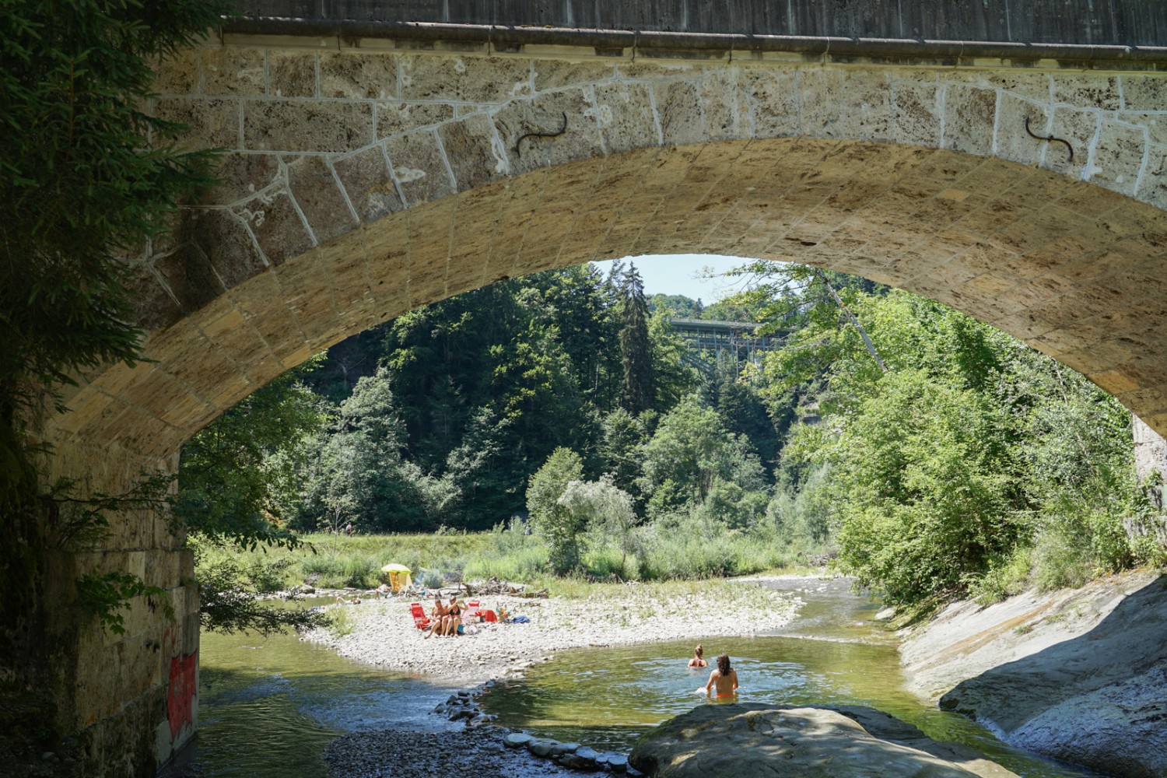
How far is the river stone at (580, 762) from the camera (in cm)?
812.5
